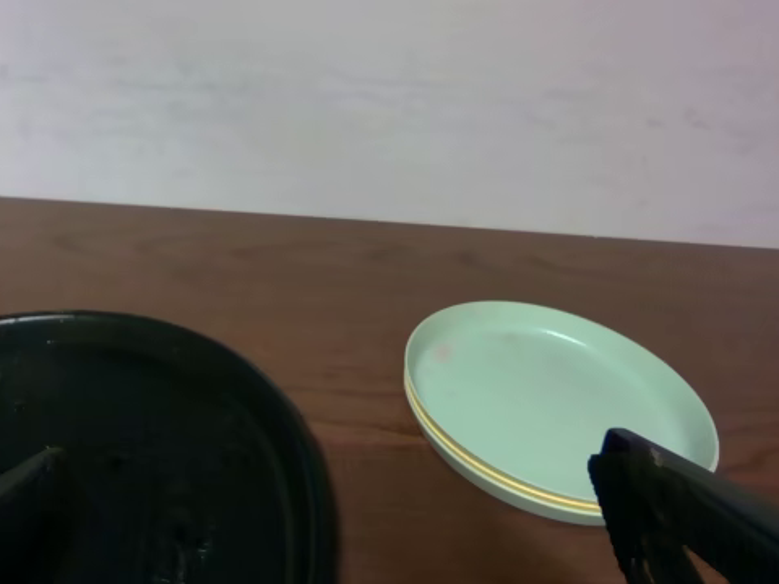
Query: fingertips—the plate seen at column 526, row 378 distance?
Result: 30.6 centimetres.
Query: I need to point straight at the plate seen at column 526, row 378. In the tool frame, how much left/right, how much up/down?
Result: 14.1 centimetres right / 13.6 centimetres down.
